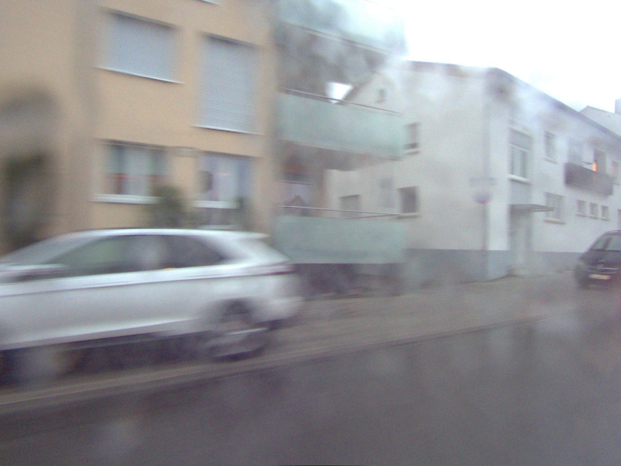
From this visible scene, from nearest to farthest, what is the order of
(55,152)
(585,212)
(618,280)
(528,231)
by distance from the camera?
(55,152)
(618,280)
(528,231)
(585,212)

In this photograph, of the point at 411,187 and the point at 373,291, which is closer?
the point at 373,291

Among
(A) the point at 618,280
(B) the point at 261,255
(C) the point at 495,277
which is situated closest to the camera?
(B) the point at 261,255

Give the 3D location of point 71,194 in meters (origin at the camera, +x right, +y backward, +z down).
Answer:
(-4.99, -8.17, -0.77)

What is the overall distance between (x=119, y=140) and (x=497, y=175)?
13.5 m

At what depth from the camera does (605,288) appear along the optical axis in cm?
1164

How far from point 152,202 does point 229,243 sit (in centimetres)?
382

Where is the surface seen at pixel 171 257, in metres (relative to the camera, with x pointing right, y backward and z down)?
(-1.71, -4.78, 0.29)

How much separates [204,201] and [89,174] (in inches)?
96.3

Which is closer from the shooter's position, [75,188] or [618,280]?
[75,188]

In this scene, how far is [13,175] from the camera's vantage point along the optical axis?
711 cm

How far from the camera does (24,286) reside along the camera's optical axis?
4068 millimetres

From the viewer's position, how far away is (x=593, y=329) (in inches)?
462

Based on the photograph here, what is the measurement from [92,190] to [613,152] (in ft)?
92.4

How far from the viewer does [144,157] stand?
8.93m

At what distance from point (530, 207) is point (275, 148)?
1258 cm

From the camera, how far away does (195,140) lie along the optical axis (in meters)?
9.16

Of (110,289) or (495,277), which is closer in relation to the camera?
(110,289)

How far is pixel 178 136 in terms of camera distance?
29.6ft

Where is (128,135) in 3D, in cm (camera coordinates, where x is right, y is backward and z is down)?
(-402, -862, -207)

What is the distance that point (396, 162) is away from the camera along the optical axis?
17.7 metres

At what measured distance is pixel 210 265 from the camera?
16.1 ft

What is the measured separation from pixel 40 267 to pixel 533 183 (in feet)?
60.1
